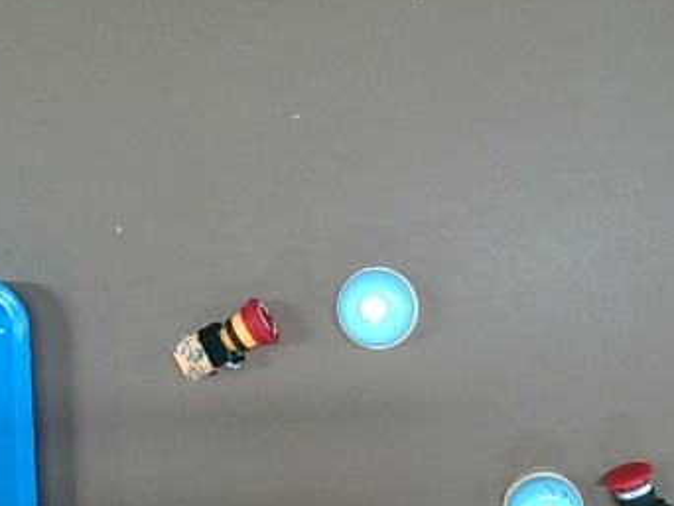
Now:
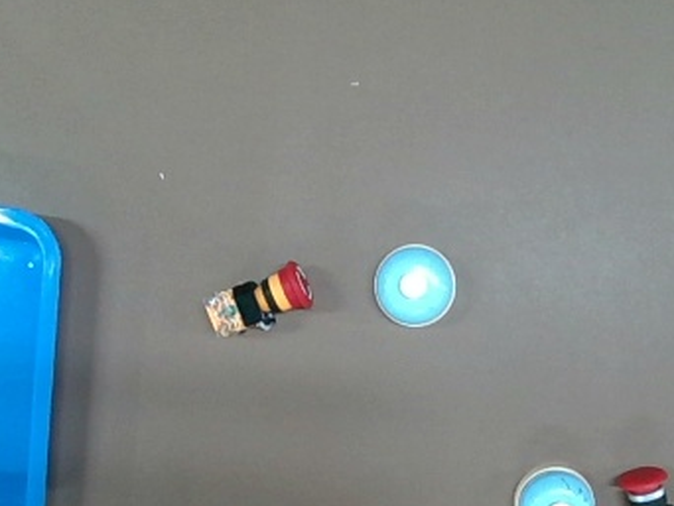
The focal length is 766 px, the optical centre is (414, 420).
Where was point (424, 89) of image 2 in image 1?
[364, 113]
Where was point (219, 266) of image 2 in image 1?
[183, 311]
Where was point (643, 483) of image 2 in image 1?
[629, 479]
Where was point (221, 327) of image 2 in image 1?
[191, 371]
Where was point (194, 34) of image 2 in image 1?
[133, 88]
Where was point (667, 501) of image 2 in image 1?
[655, 495]
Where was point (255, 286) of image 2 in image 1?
[219, 327]
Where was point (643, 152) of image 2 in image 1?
[589, 149]
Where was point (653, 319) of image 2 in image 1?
[620, 314]
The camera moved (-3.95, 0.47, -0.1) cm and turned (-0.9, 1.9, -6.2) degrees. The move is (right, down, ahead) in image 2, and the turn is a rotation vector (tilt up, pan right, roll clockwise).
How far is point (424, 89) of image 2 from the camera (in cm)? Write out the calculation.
Same point in image 1: (364, 113)
Lens distortion: small
Corrected for the turn = (364, 113) rotated by (0.9, -1.9, 6.2) degrees = (373, 93)
Shift in x = 373 − 424 = -51 px
Pixels from centre = 373 − 414 = -41 px
Depth = (focal length × move right − pixels from centre × move ahead) ÷ shift = (766 × (-3.95) − (-41) × (-0.1)) ÷ (-51) = (-3025.7 − 4.1) ÷ (-51) = -3029.8 ÷ (-51) = 59.4 cm
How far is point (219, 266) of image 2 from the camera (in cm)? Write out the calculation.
Same point in image 1: (183, 311)
Lens distortion: small
Corrected for the turn = (183, 311) rotated by (0.9, -1.9, 6.2) degrees = (168, 271)
Shift in x = 168 − 219 = -51 px
Pixels from centre = 168 − 414 = -246 px
Depth = (focal length × move right − pixels from centre × move ahead) ÷ shift = (766 × (-3.95) − (-246) × (-0.1)) ÷ (-51) = (-3025.7 − 24.6) ÷ (-51) = -3050.3 ÷ (-51) = 59.8 cm
